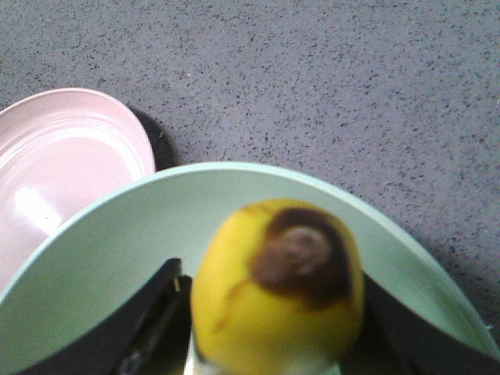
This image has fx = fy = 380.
Determine whether the pink plate at column 73, row 144 lies to the right or left of the gripper in image coordinates.
left
Relative to the gripper, is the green bowl at column 164, row 216 on the right or the left in this photo?
left
hey, quick one: if someone slid the banana at column 276, row 293 over to the green bowl at column 164, row 216, would it be getting closer to the camera or farther from it?
farther
The banana at column 276, row 293: which way does the pink plate at column 73, row 144 have to move to get there, right or left?
right
With respect to the banana at column 276, row 293, does the pink plate at column 73, row 144 appear down or up in the frame?
up
Looking at the green bowl at column 164, row 216, would the pink plate at column 73, row 144 have to come closer to the camera or go farther from it to end up there?
closer
Judging by the image, which way, down or up, should the green bowl at column 164, row 216 go to reach the pink plate at column 73, row 144?
up
